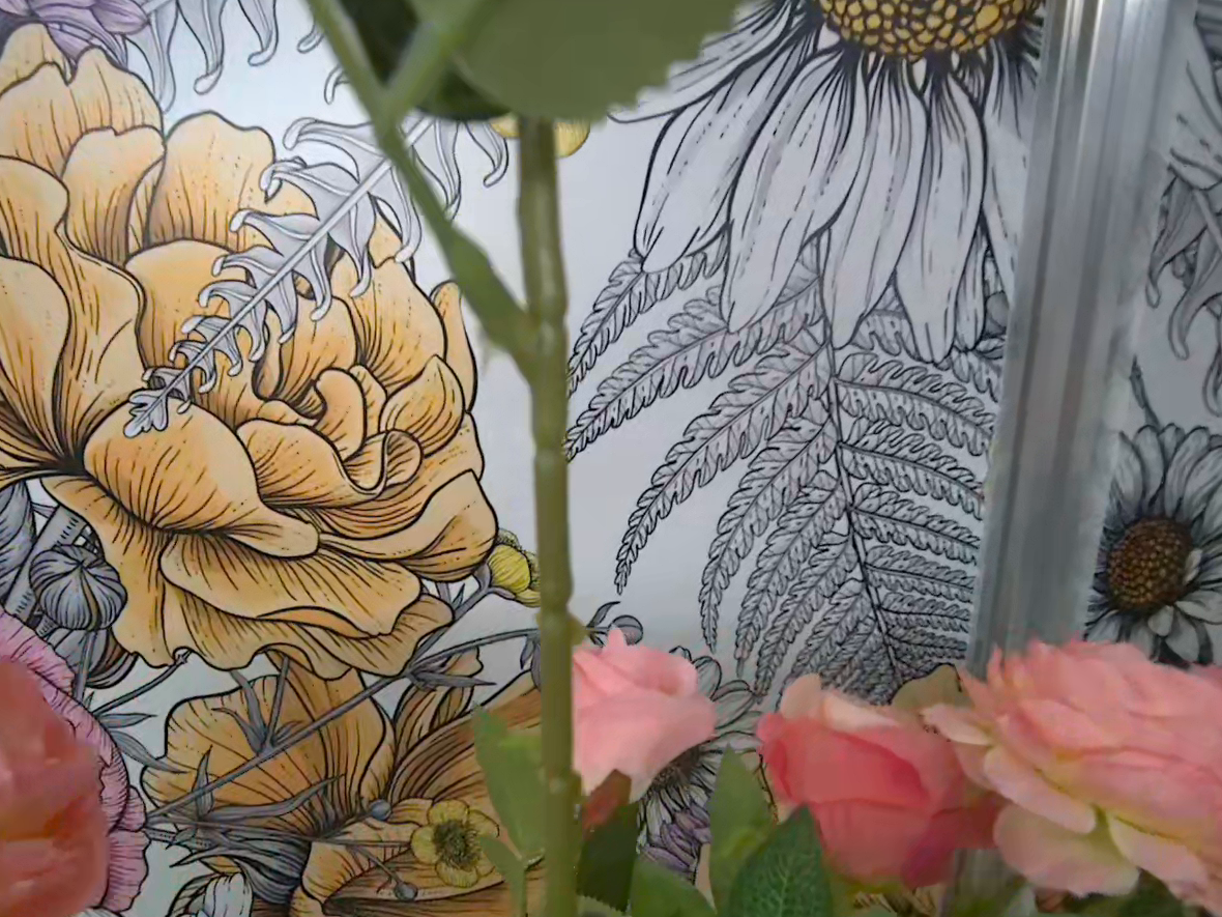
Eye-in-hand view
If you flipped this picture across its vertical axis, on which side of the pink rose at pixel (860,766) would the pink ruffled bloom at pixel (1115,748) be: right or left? Left
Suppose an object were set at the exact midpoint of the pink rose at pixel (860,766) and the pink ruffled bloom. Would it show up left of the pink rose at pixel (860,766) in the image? No
